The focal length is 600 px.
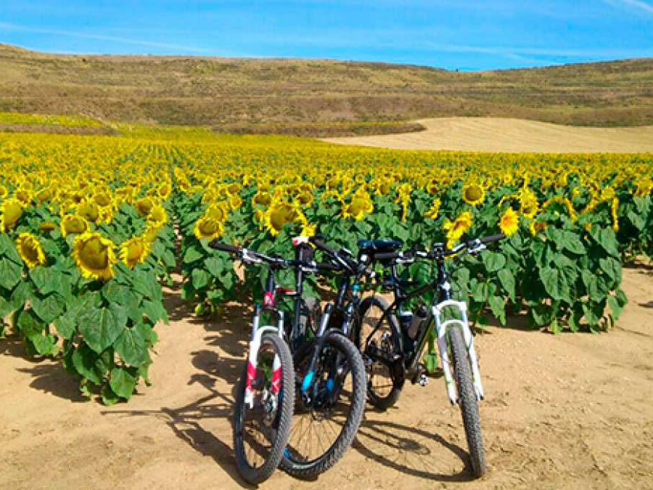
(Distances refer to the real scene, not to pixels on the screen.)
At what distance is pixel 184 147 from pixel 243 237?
28.0m

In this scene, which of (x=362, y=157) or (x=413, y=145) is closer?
(x=362, y=157)

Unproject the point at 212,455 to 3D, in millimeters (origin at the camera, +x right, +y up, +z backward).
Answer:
(-780, -1444, -4124)

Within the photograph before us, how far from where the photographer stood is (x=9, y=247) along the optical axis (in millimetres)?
5805

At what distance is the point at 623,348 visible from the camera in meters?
6.72

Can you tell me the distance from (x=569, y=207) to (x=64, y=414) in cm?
592

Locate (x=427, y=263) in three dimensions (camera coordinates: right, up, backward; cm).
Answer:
(87, -16, -524)

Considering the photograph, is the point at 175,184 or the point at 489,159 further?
the point at 489,159

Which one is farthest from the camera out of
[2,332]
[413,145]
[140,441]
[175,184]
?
[413,145]

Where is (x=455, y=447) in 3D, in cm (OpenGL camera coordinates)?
(90, -142, -428)

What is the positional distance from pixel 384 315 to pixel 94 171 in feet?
44.2

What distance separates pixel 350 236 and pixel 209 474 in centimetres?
403

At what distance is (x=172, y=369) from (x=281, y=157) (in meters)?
24.1

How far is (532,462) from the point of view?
4.10 metres

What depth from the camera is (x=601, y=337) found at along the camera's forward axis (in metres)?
7.10

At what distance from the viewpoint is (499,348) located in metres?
6.62

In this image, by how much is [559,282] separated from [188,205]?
581 centimetres

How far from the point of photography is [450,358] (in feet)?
12.2

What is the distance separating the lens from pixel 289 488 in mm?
3736

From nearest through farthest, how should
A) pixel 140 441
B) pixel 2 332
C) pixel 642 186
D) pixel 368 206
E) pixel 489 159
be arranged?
pixel 140 441, pixel 2 332, pixel 368 206, pixel 642 186, pixel 489 159

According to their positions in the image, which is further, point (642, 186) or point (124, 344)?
point (642, 186)

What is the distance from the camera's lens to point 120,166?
2024cm

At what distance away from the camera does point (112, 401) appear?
485 centimetres
